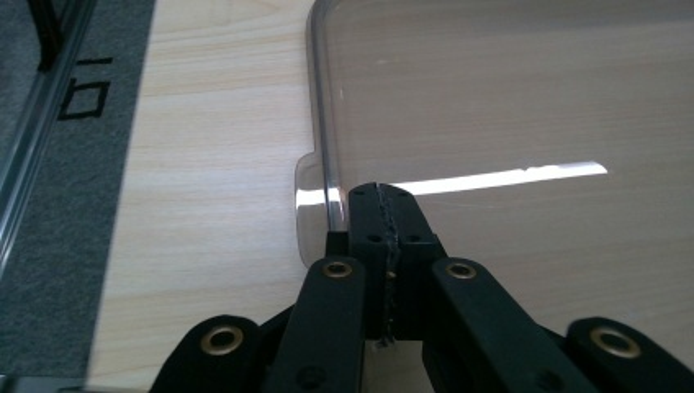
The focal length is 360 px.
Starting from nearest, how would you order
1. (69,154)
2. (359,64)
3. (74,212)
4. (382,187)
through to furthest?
1. (382,187)
2. (359,64)
3. (74,212)
4. (69,154)

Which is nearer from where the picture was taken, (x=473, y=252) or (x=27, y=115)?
(x=473, y=252)

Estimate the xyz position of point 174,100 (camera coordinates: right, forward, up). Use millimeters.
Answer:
(-72, 148, 40)

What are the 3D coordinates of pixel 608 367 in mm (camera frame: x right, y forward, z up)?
(38, 51, -25)

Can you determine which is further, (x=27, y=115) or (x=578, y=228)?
(x=27, y=115)

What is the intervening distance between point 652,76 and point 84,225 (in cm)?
98.3

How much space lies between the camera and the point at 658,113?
0.470 ft

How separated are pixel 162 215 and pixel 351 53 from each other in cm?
10.3

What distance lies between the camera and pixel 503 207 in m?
0.127

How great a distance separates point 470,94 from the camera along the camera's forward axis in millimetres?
148

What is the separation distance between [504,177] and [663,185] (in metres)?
0.058

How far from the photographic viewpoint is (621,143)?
0.138m

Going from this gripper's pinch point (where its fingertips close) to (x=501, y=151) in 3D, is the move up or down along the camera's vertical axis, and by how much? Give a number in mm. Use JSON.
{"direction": "up", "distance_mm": 25}

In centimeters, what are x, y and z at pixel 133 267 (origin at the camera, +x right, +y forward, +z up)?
(-7.2, 11.9, -2.4)

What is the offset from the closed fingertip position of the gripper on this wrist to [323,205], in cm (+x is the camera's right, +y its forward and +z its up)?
(-1.7, 0.5, 0.5)

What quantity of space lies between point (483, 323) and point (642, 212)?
0.109 metres

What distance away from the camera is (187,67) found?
0.155 m

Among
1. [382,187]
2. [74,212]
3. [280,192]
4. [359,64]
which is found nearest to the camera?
[382,187]

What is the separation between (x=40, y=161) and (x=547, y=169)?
43.90 inches

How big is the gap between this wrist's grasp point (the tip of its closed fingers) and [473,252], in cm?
3.6

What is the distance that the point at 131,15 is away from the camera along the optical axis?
108.2 centimetres

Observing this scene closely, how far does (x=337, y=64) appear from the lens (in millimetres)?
155

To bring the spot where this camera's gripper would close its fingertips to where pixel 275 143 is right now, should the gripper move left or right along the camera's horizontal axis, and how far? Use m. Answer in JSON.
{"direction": "left", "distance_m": 0.037}

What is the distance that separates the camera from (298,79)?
0.152 meters

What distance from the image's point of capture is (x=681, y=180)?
0.131 m

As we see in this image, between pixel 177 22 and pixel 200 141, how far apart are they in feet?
0.234

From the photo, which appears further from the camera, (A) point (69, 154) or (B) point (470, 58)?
(A) point (69, 154)
